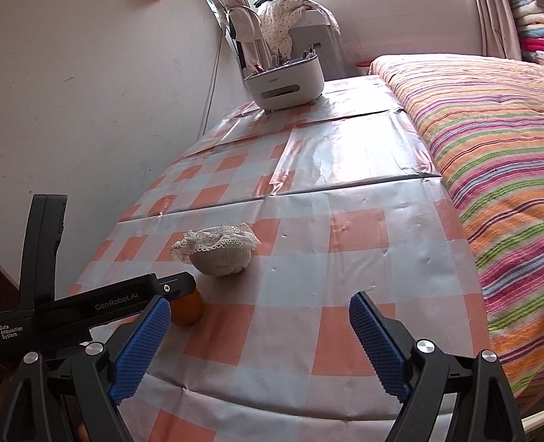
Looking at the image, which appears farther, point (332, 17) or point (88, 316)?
point (332, 17)

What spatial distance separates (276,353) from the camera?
0.17 m

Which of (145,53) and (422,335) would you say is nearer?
(422,335)

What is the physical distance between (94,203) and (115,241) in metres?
0.28

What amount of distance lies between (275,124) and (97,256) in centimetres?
48.0

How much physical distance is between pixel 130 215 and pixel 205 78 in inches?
35.53

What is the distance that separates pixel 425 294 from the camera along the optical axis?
15.9 cm

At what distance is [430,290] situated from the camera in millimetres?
159

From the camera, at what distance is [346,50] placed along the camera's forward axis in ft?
6.38

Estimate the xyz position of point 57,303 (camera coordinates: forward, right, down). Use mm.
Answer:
(96, -117, 45)

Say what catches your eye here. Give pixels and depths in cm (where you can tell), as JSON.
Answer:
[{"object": "white lace-trimmed knitted pouch", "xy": [220, 254]}, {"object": "striped bed", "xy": [506, 153]}, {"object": "white organiser box", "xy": [288, 79], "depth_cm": 57.0}, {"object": "peel", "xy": [188, 311], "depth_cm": 20.8}]

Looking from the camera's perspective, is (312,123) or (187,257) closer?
(187,257)

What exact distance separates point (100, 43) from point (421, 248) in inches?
39.00

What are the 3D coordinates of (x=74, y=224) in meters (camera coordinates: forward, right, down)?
(0.519, -0.520, 0.004)

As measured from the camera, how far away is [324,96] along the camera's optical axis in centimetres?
63.8

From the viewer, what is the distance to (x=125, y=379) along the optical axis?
6.2cm

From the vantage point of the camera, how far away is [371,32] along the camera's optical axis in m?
1.75

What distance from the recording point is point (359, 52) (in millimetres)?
1924
